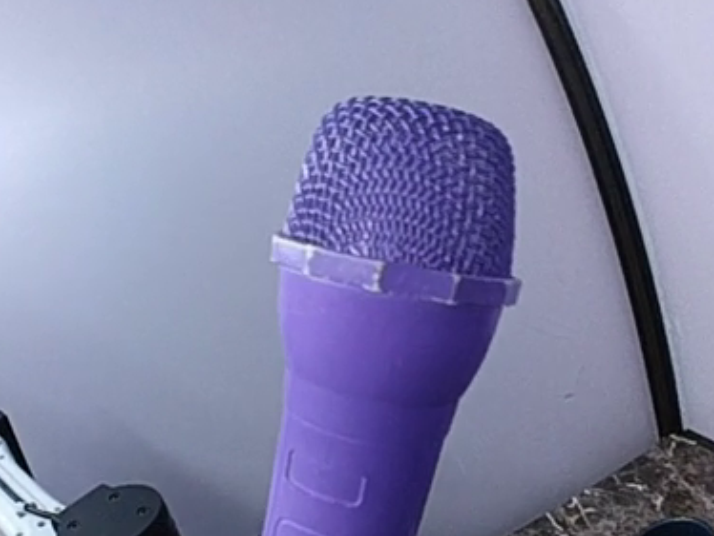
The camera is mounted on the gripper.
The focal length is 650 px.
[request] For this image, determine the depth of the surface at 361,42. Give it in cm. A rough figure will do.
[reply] ~73 centimetres.
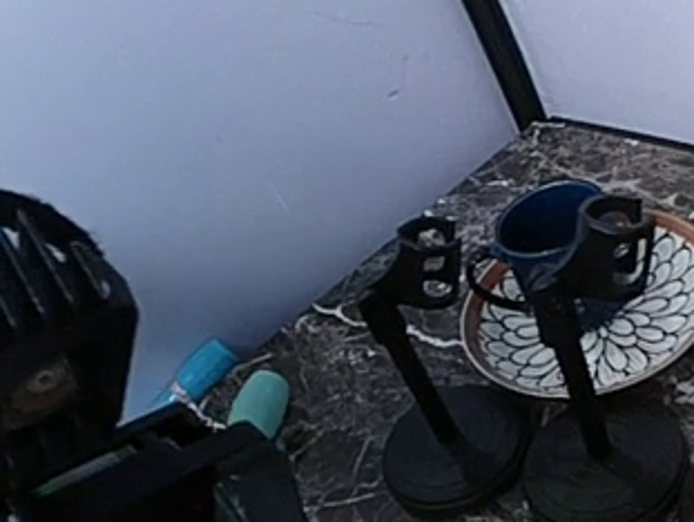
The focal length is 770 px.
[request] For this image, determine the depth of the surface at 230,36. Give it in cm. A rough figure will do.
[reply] ~73 centimetres.
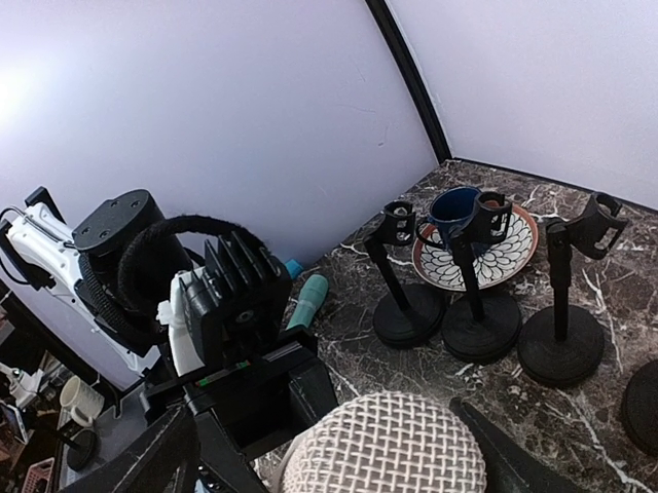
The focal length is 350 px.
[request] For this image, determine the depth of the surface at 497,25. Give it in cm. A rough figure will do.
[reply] ~47 centimetres.
